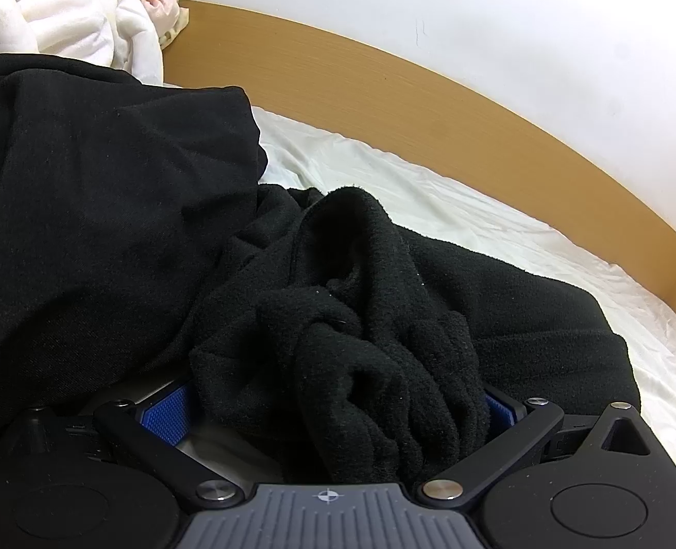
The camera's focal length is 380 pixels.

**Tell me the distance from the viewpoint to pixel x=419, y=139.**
30.8 inches

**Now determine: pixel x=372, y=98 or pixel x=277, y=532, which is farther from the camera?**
Pixel x=372, y=98

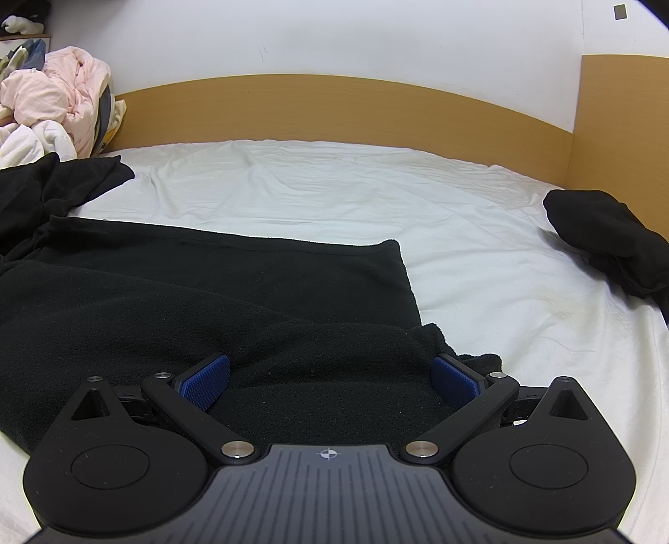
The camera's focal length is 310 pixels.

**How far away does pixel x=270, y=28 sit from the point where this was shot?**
23.5 inches

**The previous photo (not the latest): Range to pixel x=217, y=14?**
26.9 inches

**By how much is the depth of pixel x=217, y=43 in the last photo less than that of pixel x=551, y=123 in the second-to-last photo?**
7.5 inches

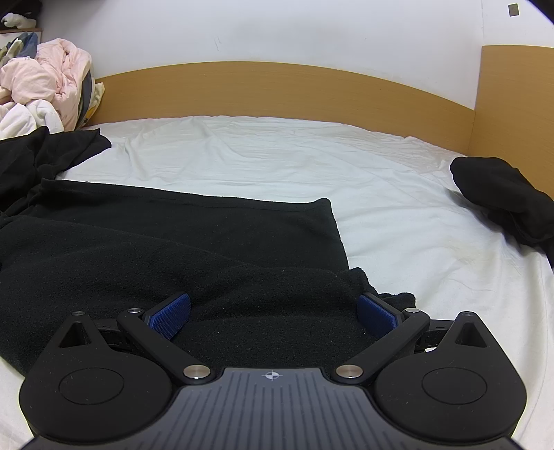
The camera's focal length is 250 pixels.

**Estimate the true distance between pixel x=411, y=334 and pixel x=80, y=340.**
4.5 inches

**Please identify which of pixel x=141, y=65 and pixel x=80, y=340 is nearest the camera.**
Pixel x=80, y=340

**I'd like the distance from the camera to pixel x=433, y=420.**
1.3 inches

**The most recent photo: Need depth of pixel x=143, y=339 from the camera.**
2.6 inches

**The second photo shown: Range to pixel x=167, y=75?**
23.8 inches

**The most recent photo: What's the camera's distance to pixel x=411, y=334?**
2.7 inches

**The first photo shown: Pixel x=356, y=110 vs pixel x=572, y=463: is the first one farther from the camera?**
Yes

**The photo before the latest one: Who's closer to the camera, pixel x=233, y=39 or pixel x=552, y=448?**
Pixel x=552, y=448

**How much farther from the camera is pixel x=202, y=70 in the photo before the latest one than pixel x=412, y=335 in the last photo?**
21.9 inches

